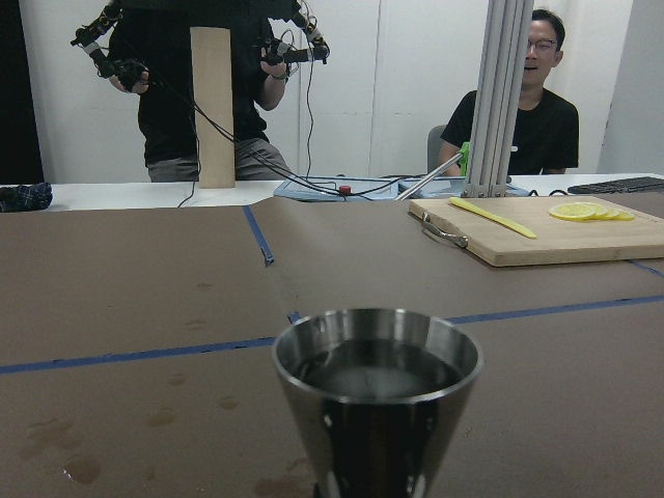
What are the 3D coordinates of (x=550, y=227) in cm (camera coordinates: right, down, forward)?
(27.4, -3.0, 60.8)

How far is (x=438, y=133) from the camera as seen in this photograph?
2091 mm

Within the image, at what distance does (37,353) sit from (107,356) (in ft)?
0.16

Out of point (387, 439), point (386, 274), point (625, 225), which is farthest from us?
point (625, 225)

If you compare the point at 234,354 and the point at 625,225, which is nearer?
the point at 234,354

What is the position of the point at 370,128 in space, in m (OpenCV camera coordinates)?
(0.216, -0.699, 2.727)

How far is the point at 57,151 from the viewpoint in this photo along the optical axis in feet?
7.52

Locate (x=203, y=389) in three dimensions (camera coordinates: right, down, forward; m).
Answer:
(-0.080, 0.085, 0.299)

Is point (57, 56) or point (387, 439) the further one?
point (57, 56)

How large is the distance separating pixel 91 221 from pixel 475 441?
0.55 meters

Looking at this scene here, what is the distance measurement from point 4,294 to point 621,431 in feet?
1.56

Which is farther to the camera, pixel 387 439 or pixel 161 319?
pixel 161 319

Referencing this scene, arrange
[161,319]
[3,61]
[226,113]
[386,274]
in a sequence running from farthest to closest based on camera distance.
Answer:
[3,61] → [226,113] → [386,274] → [161,319]

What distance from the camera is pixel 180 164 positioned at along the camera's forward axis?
5.030 ft

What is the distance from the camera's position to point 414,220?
68.1 centimetres

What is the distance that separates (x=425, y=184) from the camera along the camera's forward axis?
1.23 m

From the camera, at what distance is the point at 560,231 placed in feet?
1.93

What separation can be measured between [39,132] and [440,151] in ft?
6.03

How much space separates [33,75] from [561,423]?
2.56 metres

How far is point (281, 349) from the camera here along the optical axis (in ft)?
0.65

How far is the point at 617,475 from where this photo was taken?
0.798 feet

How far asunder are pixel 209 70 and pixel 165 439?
111.2 cm

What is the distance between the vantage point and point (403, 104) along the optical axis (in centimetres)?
273.4
